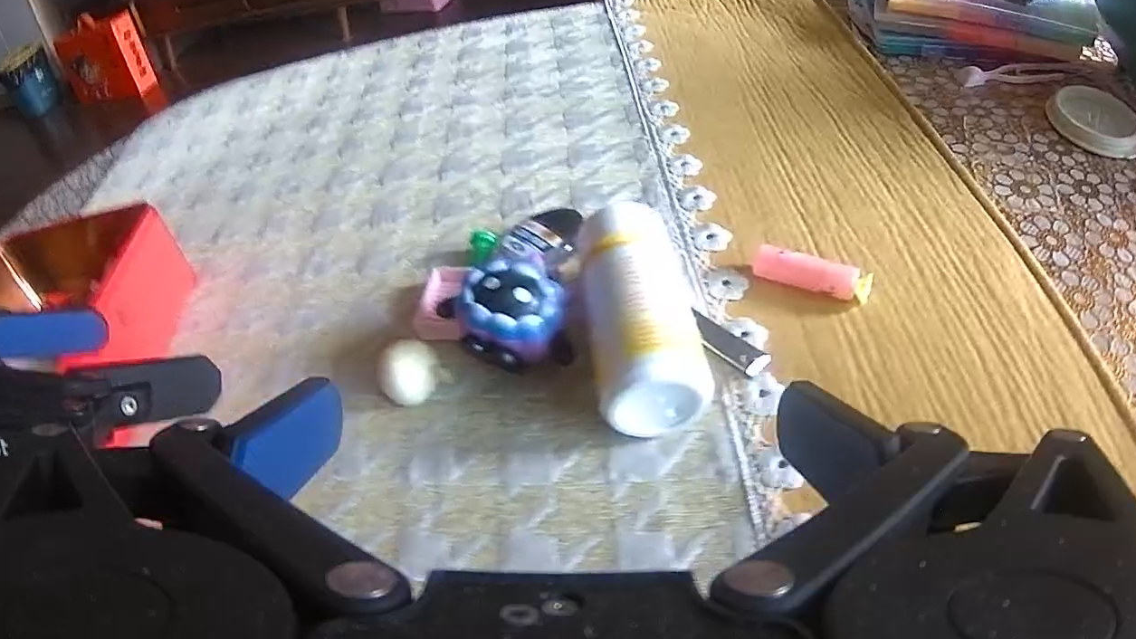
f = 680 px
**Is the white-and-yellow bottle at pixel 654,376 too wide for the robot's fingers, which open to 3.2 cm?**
yep

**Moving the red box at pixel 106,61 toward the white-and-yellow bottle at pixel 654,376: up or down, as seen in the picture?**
down

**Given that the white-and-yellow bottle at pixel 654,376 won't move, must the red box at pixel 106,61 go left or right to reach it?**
right

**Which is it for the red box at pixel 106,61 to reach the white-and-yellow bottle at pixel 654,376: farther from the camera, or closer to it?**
closer

